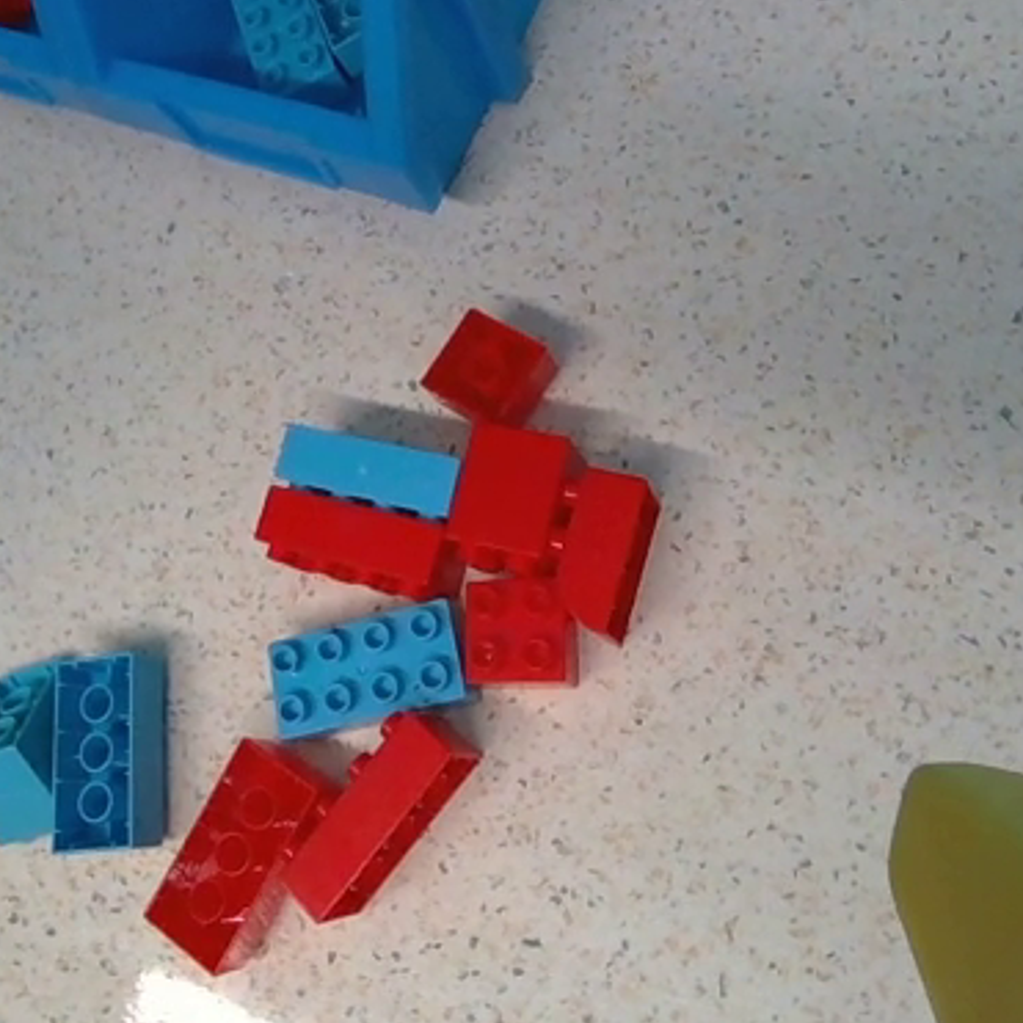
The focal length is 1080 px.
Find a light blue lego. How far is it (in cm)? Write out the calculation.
Pixel: (274, 6)
Edges: (247, 43), (317, 19)
Size in pixels = sqrt((317 - 247)^2 + (43 - 19)^2) = 74 px
Actual size: about 3.0 cm
Distance = focal length * actual size / size in pixels = 1080 * 3.0 / 74 = 43.8 cm
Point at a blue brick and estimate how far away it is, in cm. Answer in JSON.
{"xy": [409, 478], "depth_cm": 34.3}
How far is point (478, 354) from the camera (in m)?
0.36
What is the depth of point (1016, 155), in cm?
34.2
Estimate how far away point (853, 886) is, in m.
0.29
